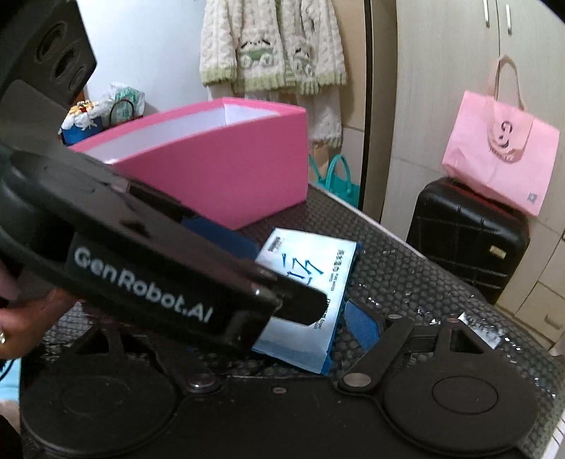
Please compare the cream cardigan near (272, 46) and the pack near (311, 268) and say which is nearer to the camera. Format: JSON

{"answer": "pack"}

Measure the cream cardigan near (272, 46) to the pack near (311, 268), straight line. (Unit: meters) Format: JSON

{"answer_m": 0.859}

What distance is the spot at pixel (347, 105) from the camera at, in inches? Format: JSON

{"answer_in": 39.7}

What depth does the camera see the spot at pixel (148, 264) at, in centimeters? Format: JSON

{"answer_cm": 5.4}

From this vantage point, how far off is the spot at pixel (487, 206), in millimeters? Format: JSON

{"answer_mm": 527}

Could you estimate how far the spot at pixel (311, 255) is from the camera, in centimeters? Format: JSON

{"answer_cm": 21.5}

